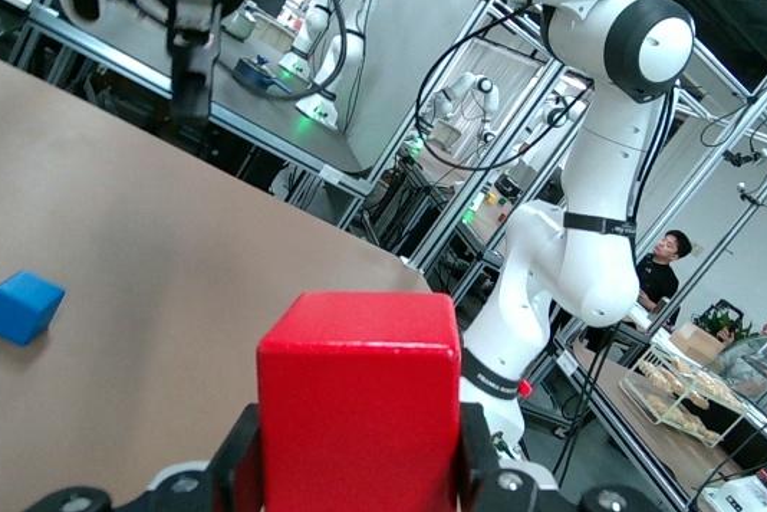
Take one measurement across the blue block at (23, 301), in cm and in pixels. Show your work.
Real span: about 7.0 cm
Endpoints: (5, 338), (36, 276)
Span in the image = sqrt((36 - 5)^2 + (338 - 276)^2) = 69 px
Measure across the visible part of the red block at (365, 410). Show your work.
Real span: about 4.9 cm
Endpoints: (260, 410), (457, 410)
Span in the image = 457 - 260 = 197 px
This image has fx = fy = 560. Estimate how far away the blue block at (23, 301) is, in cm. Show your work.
Depth = focal length * real span / span in the image = 560 * 7.0 / 69 = 56.8 cm
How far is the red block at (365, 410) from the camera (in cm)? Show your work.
Depth = focal length * real span / span in the image = 560 * 4.9 / 197 = 13.9 cm
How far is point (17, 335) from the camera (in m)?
0.583
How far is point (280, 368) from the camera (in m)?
0.135
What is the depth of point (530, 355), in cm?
89.8
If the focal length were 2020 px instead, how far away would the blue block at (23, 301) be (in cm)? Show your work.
Depth = focal length * real span / span in the image = 2020 * 7.0 / 69 = 204.9 cm
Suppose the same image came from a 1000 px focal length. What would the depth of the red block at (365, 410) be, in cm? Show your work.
Depth = focal length * real span / span in the image = 1000 * 4.9 / 197 = 24.9 cm
